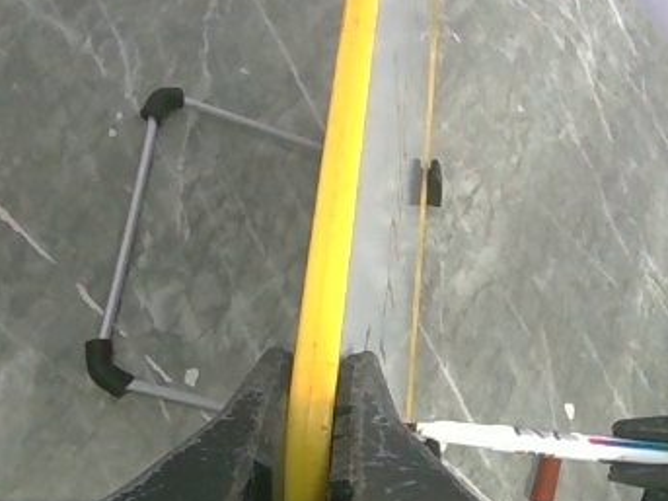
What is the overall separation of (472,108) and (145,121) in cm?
24.1

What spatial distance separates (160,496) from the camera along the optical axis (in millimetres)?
82

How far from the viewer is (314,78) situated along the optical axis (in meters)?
0.488

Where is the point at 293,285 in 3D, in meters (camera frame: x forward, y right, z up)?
(0.420, -0.020, -0.018)

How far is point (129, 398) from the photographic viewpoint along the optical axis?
0.352 m

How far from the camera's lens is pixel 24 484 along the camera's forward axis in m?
0.317

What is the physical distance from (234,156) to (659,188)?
383 millimetres

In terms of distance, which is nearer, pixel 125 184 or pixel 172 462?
pixel 172 462

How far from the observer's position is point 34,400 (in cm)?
33.0

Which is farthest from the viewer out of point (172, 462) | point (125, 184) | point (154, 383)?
point (125, 184)

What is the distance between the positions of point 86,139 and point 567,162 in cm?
35.2

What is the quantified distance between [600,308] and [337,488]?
505 millimetres

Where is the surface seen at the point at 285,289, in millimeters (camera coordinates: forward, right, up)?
(418, -24, -19)

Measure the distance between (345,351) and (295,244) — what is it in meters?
0.304

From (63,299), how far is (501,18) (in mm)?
411

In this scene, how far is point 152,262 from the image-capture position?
15.07 inches

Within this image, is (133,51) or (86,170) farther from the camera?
(133,51)

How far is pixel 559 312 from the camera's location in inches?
20.89

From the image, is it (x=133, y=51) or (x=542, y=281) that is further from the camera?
(x=542, y=281)

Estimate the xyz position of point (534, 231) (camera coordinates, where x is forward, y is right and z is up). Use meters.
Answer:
(0.549, 0.131, 0.013)

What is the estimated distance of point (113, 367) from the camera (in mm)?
349

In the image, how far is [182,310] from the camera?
1.252ft

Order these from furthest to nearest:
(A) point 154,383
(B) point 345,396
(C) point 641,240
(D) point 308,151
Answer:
(C) point 641,240, (D) point 308,151, (A) point 154,383, (B) point 345,396
